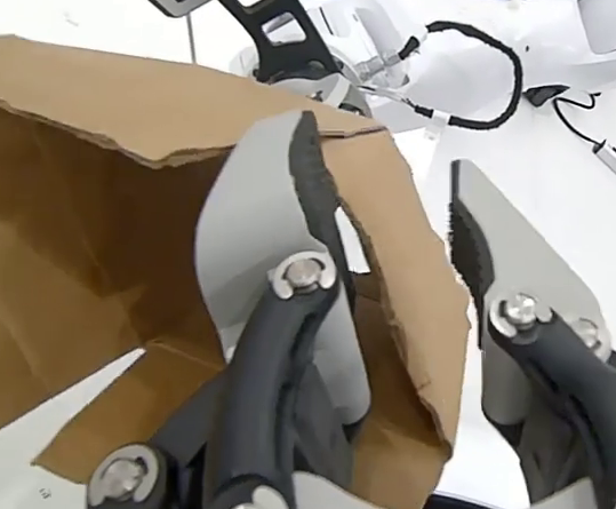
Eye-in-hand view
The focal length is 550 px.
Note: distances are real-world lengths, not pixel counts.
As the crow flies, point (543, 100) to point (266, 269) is 113 in.
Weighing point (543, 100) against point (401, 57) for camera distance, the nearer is point (401, 57).
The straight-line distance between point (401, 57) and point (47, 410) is 11 in.
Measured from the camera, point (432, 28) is 13 in away.
